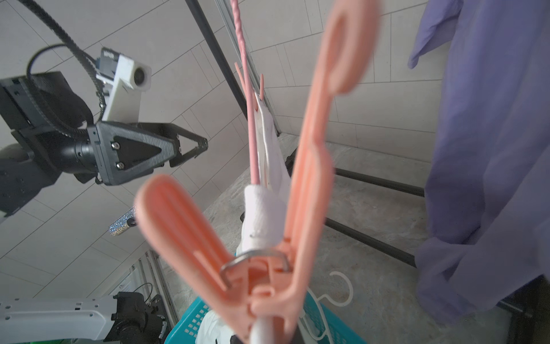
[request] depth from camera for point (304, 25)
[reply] 52.3 centimeters
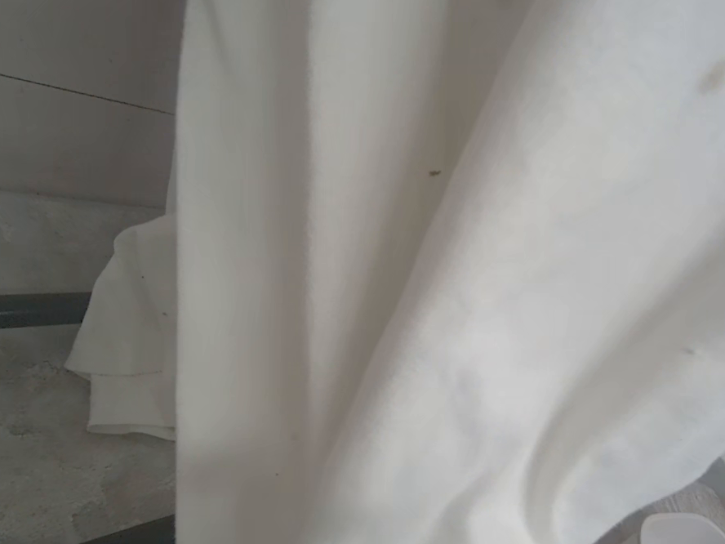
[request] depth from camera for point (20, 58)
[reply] 44.1 centimeters
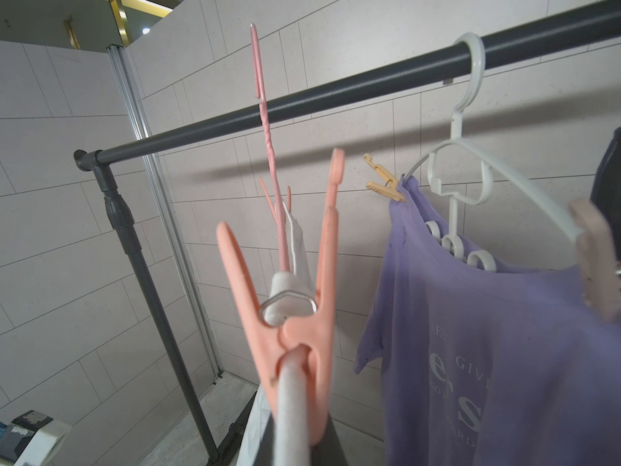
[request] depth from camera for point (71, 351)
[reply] 58.3 centimeters
